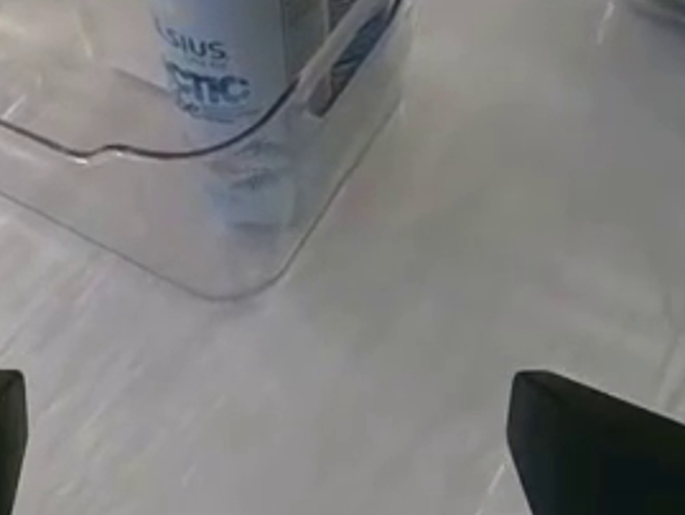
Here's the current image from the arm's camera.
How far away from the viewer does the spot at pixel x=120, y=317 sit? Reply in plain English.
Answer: Relative to the camera, the spot at pixel x=120, y=317 sits at a depth of 32.3 cm.
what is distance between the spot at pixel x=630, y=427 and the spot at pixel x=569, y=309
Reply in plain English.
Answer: A straight line from the spot at pixel x=630, y=427 to the spot at pixel x=569, y=309 would be 23.5 cm long.
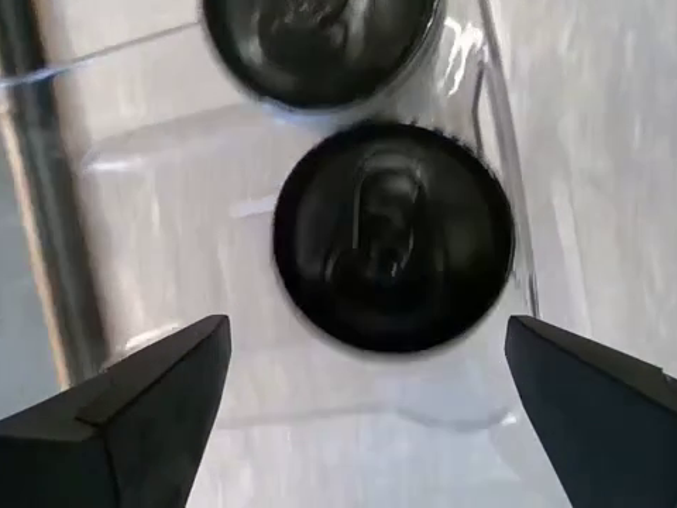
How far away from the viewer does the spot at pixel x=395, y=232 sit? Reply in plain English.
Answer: Relative to the camera, the spot at pixel x=395, y=232 sits at a depth of 9.9 cm.
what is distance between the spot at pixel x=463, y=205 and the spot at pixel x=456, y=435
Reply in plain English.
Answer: A straight line from the spot at pixel x=463, y=205 to the spot at pixel x=456, y=435 would be 21.2 cm long.
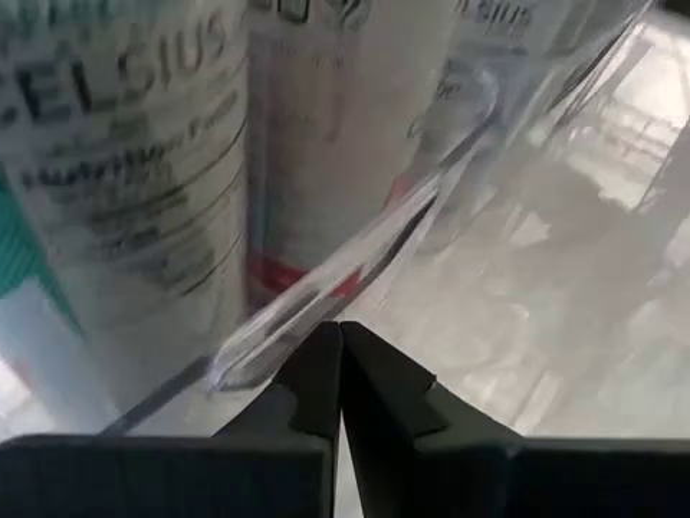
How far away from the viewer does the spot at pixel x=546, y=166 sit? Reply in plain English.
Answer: Relative to the camera, the spot at pixel x=546, y=166 sits at a depth of 30.1 cm.
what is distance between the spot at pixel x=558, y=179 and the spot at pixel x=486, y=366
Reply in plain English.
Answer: A straight line from the spot at pixel x=558, y=179 to the spot at pixel x=486, y=366 would be 14.7 cm long.
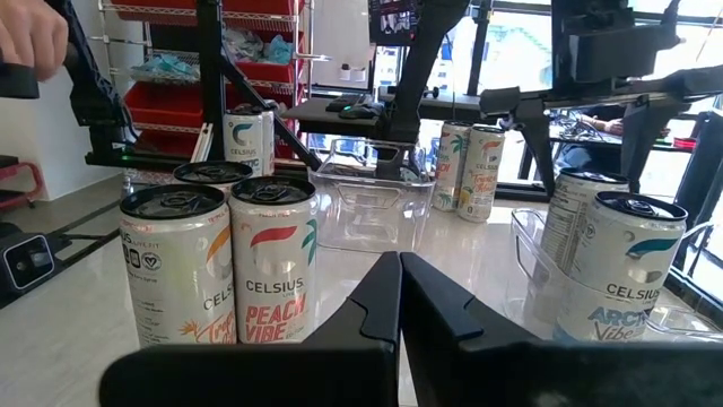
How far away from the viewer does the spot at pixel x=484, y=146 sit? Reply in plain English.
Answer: Relative to the camera, the spot at pixel x=484, y=146 sits at a depth of 61.3 cm.
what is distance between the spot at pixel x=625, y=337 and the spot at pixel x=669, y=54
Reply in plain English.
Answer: A straight line from the spot at pixel x=625, y=337 to the spot at pixel x=669, y=54 would be 20.2 cm long.
